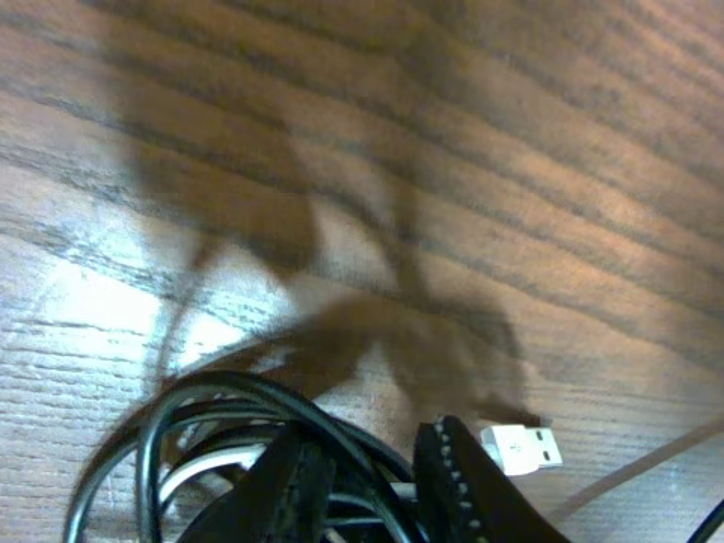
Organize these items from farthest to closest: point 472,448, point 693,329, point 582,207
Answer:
point 693,329 > point 582,207 > point 472,448

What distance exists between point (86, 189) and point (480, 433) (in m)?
0.123

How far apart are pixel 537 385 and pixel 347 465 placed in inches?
2.78

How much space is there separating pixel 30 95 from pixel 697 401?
0.209 meters

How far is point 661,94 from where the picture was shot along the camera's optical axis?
11.8 centimetres

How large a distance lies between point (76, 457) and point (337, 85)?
0.353ft

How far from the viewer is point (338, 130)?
0.104m

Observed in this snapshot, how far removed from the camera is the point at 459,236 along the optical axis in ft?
0.396

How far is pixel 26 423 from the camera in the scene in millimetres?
114

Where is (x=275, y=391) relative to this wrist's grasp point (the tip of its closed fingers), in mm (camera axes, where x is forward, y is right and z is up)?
(16, -21, 7)

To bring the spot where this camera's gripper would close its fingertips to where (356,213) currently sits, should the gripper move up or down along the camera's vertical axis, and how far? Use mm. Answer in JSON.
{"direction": "up", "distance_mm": 47}

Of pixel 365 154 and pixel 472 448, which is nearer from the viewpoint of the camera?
pixel 472 448

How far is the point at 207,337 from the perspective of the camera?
0.380 feet

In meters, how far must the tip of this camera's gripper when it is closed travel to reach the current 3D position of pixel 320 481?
0.013

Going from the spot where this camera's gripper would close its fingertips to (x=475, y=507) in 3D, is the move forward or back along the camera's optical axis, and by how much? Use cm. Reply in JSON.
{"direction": "back", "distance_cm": 2.8}

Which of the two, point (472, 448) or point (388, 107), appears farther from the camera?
point (388, 107)

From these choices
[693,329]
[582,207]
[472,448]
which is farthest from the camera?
[693,329]

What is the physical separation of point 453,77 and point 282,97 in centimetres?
3.7

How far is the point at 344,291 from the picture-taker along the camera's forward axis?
120mm

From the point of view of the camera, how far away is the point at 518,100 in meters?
0.111

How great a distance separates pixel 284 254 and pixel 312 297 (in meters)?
0.013

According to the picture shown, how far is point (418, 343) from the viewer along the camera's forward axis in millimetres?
130

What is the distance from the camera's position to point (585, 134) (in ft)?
0.386

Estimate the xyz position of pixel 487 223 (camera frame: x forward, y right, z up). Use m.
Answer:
(0.121, 0.031, 0.012)

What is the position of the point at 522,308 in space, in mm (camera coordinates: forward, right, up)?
(134, 44, -10)

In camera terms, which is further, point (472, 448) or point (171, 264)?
point (171, 264)

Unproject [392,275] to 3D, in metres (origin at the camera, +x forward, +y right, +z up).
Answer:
(0.121, 0.008, -0.001)
